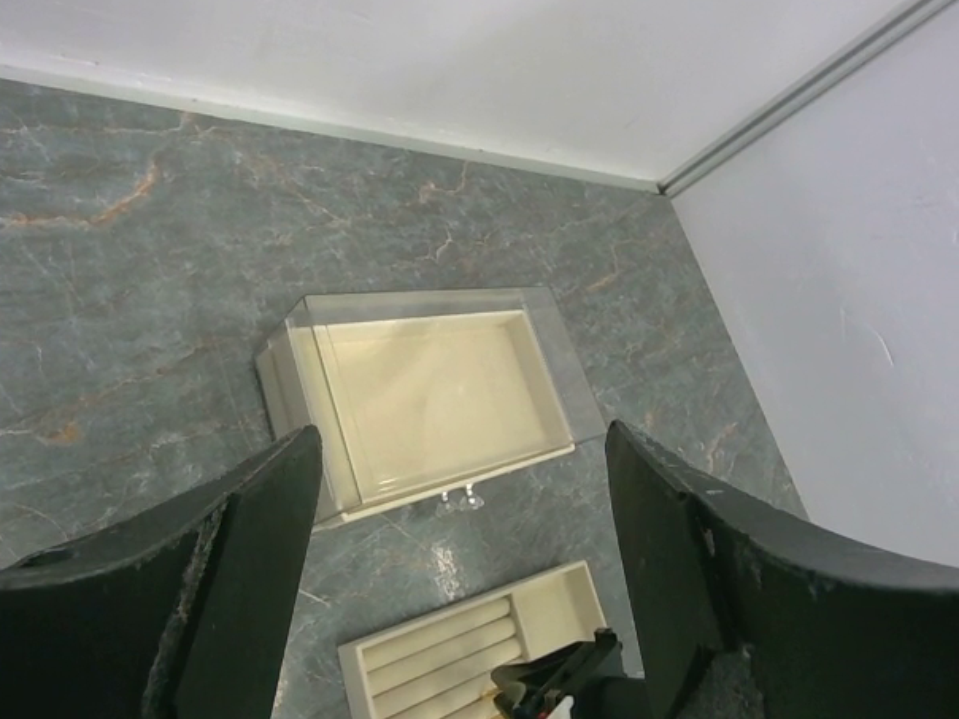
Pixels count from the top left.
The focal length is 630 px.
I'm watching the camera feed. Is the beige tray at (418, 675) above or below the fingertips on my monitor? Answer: below
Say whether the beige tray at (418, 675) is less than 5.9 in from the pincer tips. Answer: no
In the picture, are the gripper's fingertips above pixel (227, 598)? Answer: yes
